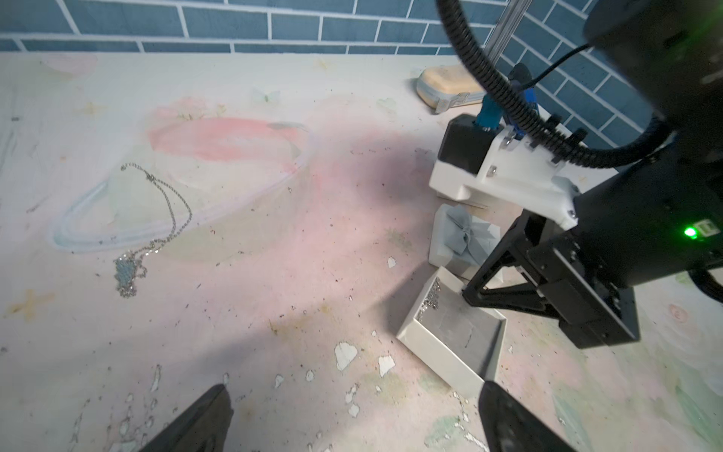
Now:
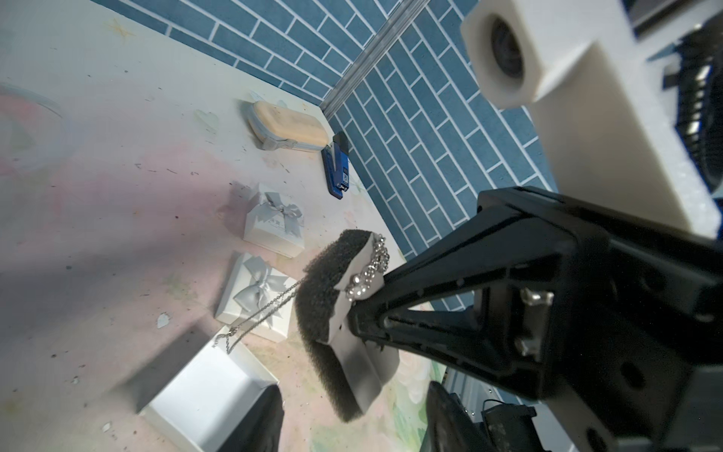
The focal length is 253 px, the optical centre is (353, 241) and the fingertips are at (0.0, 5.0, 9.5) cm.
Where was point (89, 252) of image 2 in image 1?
[339, 214]
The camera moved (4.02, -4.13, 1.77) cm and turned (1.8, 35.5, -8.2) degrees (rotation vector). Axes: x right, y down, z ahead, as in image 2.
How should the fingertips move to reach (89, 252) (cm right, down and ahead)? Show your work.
Match in image 1: (339, 214)
Lens distortion: small
Without the rotation = (339, 214) rotated by (-1.8, -35.5, 8.2) degrees = (157, 200)
Disparity in x = 157 − 89 = 68 px
Pixels from centre = 157 − 353 = -196 px
Depth = (focal length × move right − pixels from centre × move ahead) / disparity = (253 × 4.02 − (-196) × 1.77) / 68 = (1017.06 − (-346.92)) / 68 = 1363.98 / 68 = 20.1 cm
Right of the camera ≈ -21.0 cm
Down from the camera ≈ 0.7 cm
Offset = (right, down, depth) − fingertips = (-21.0, 0.7, 20.1) − (0.0, 5.0, 9.5) = (-21.0, -4.3, 10.6) cm
Would closing now pinch that exact spot? no
